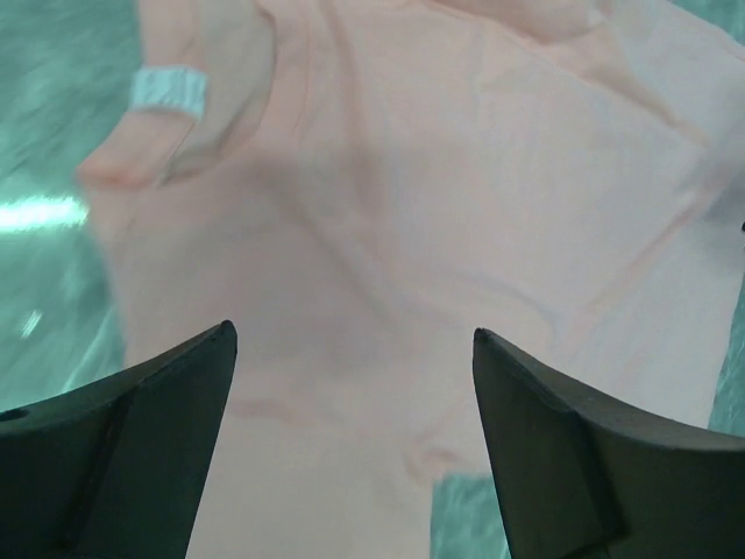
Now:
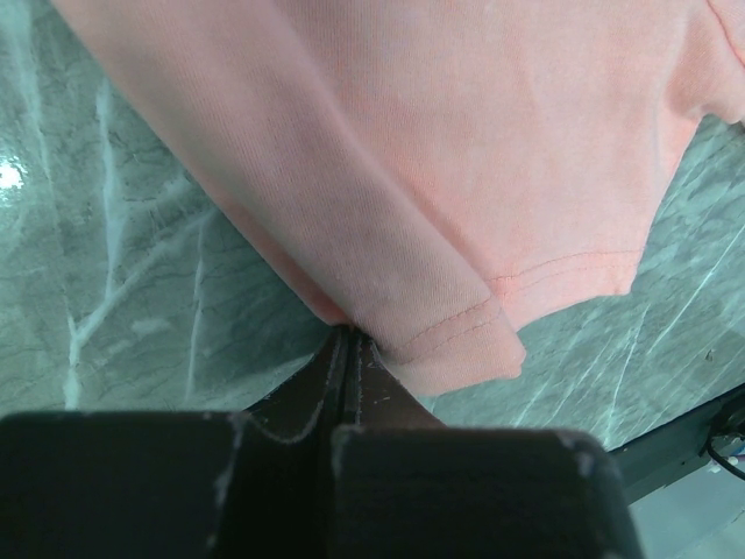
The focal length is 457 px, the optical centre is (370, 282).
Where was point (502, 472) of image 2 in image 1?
on the gripper
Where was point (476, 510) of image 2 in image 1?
on the gripper
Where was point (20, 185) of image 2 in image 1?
out of view
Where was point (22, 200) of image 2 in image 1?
out of view
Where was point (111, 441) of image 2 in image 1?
on the gripper
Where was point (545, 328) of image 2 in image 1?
out of view
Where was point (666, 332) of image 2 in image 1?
out of view
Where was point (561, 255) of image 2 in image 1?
out of view
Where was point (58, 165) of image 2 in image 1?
out of view
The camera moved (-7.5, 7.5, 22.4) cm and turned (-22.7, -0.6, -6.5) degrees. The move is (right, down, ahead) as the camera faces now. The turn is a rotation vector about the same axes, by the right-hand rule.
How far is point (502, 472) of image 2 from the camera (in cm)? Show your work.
In image 1: it moves with the camera, so can't triangulate
Depth by eye ≈ 3.1 cm
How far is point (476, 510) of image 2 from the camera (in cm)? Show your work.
In image 1: it moves with the camera, so can't triangulate
Depth by eye ≈ 3.0 cm
